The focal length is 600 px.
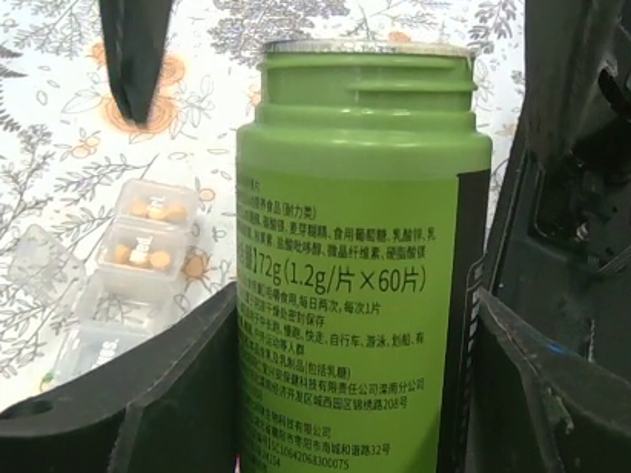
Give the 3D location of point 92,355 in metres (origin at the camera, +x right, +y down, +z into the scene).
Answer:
(-0.101, 0.054, 0.285)

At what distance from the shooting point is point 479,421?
117mm

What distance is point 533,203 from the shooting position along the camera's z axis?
1.319 ft

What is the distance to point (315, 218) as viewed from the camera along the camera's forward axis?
97mm

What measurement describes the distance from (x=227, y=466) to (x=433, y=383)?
4.7cm

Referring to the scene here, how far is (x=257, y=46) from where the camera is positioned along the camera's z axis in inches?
17.34

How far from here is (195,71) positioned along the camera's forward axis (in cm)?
41.3

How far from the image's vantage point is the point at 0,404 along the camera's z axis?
27.6 cm

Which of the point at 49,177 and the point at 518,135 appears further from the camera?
the point at 518,135

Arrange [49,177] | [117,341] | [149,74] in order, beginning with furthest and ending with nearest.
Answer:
[49,177] > [117,341] > [149,74]

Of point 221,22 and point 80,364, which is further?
point 221,22

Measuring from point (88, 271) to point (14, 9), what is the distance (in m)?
0.212

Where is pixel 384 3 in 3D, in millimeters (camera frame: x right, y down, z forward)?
(59, -196, 499)

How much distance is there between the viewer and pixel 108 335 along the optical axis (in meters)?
0.280

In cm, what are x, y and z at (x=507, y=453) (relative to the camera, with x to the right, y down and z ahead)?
(3.2, 3.6, 9.7)

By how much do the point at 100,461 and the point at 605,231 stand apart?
0.396m

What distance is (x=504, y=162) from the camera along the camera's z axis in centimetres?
42.0

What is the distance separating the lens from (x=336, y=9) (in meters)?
0.482

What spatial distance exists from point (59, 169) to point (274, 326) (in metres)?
0.285

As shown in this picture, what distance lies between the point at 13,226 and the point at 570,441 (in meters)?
0.320

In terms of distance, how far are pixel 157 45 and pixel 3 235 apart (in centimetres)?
23.8

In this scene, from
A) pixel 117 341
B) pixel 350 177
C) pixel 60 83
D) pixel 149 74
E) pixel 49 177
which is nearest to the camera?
pixel 350 177

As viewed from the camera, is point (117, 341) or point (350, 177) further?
point (117, 341)
